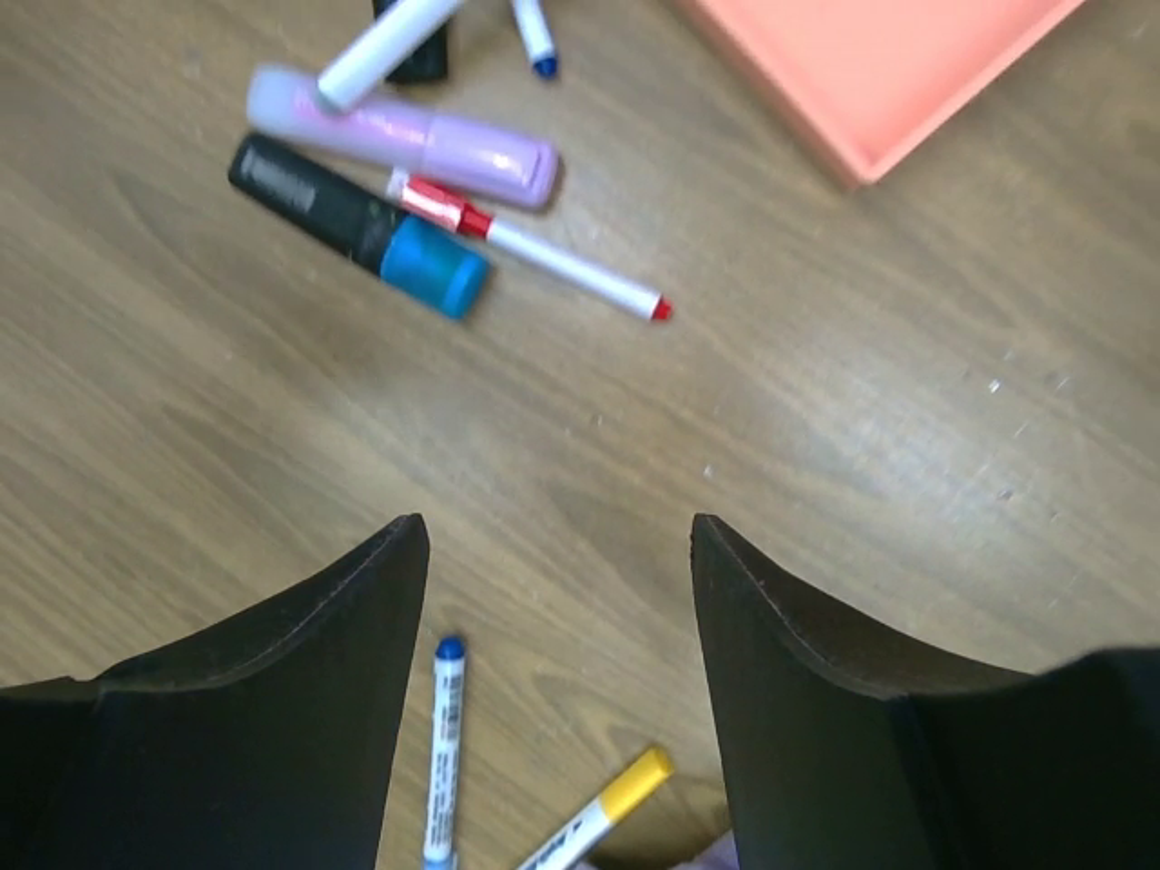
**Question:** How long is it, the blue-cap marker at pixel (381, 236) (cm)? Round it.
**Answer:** 11

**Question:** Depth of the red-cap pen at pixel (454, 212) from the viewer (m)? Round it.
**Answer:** 0.25

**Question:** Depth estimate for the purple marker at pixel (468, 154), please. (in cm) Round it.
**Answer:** 25

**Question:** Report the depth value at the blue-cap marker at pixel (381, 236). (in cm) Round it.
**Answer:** 26

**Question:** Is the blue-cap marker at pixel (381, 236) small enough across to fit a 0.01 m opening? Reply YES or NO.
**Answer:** NO

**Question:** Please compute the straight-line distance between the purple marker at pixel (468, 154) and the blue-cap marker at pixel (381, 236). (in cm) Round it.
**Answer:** 4

